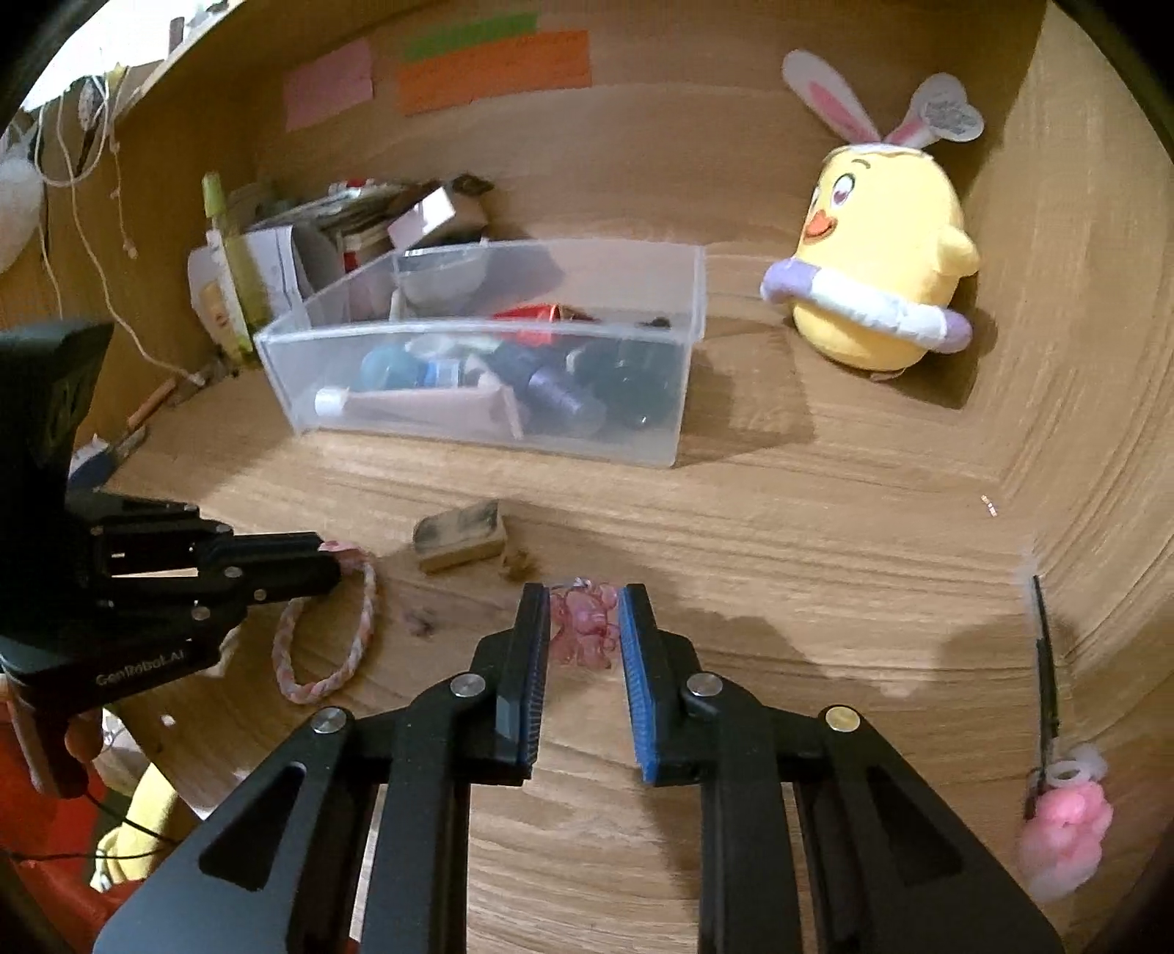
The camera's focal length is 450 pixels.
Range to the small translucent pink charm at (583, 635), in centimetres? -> Somewhere near 12.3 cm.
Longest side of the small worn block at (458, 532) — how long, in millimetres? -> That's around 40 mm.
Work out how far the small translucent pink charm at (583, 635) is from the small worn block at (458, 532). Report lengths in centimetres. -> About 8.4 cm, straight-line.
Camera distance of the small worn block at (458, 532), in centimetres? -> I'd say 18.5 cm.
